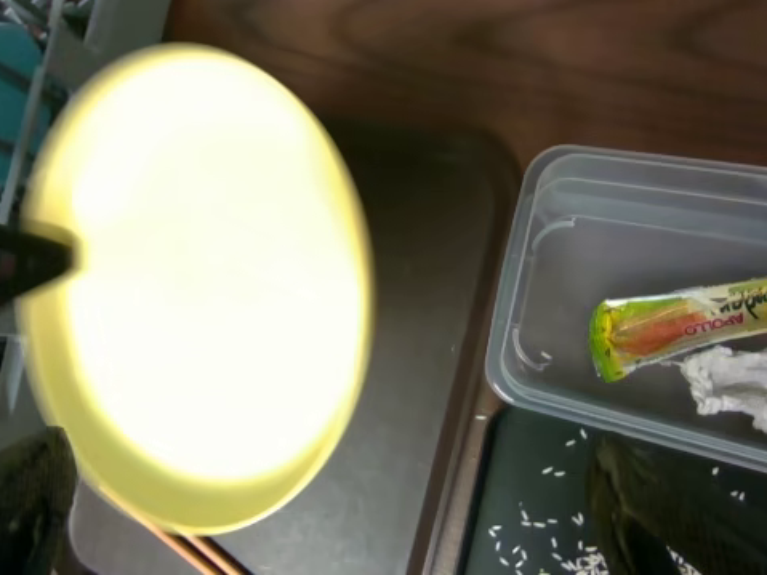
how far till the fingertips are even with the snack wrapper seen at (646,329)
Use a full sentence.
Ignoring sideways offset, the snack wrapper seen at (646,329) is ahead of the fingertips along the gripper's pointing direction by 19.8cm.

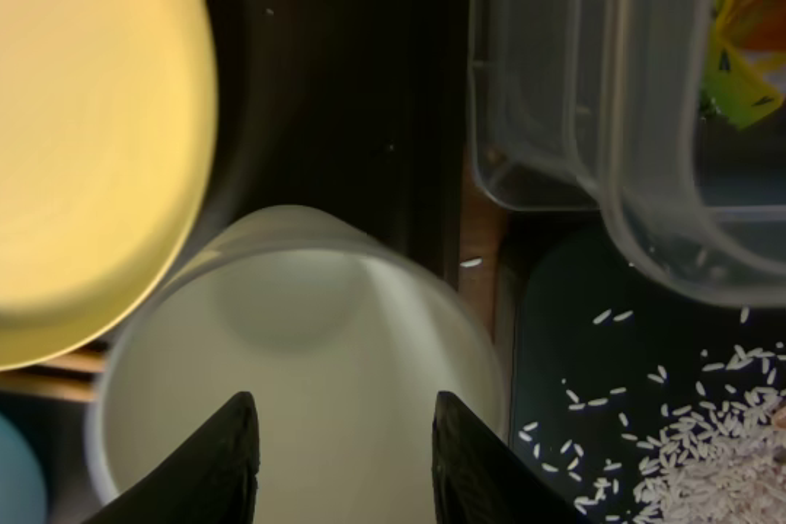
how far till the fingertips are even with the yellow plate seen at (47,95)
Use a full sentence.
Ignoring sideways offset, the yellow plate seen at (47,95) is ahead of the fingertips along the gripper's pointing direction by 8.7cm.

